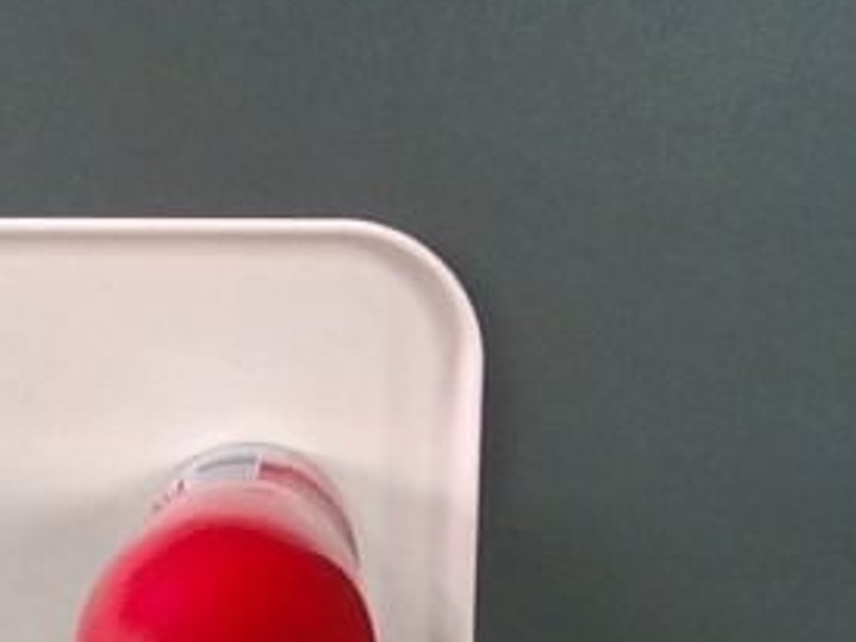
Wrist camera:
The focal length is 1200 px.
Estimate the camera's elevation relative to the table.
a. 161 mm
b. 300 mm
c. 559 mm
b
